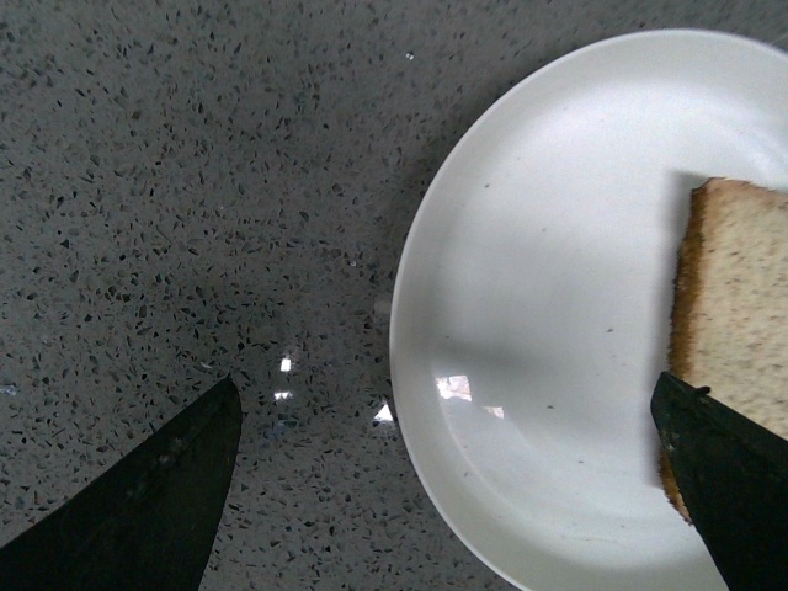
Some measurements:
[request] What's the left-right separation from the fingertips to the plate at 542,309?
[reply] right: 3.8 centimetres
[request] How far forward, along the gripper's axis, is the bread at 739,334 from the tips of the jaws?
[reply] 5.0 centimetres
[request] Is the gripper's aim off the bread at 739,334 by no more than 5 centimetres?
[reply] no
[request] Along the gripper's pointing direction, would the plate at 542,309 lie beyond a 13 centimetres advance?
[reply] no
